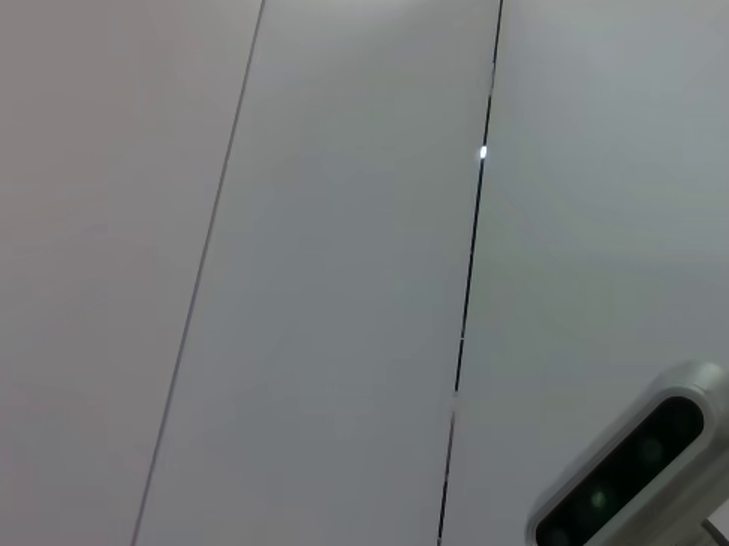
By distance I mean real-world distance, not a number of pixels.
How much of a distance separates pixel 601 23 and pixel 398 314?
1.355ft

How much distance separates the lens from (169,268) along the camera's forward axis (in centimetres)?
54.2

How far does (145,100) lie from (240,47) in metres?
0.107

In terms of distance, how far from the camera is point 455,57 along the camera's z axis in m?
0.928

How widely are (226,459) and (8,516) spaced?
167 mm

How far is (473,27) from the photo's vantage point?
977 mm

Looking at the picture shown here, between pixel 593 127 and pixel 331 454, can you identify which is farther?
pixel 593 127

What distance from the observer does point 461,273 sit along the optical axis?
0.925 metres

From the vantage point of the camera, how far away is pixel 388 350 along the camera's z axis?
77.8cm

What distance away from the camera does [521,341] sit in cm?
88.4

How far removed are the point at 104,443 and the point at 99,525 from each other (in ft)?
0.140

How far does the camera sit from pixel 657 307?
83.5cm

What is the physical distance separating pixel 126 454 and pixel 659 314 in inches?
20.42

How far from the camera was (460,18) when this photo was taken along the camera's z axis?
944mm

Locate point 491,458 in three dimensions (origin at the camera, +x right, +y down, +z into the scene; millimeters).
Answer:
(120, 175, 861)

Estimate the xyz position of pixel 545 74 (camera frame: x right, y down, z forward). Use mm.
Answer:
(195, -215, 980)

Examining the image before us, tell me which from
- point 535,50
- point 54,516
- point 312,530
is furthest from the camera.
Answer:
point 535,50

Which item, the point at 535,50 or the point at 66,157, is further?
the point at 535,50

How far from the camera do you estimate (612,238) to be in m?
0.878

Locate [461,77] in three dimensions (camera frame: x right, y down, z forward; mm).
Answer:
(101, -204, 943)

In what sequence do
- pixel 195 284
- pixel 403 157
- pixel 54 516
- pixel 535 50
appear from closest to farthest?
pixel 54 516 → pixel 195 284 → pixel 403 157 → pixel 535 50

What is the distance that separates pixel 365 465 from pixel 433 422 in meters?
0.129

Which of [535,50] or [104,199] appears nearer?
[104,199]
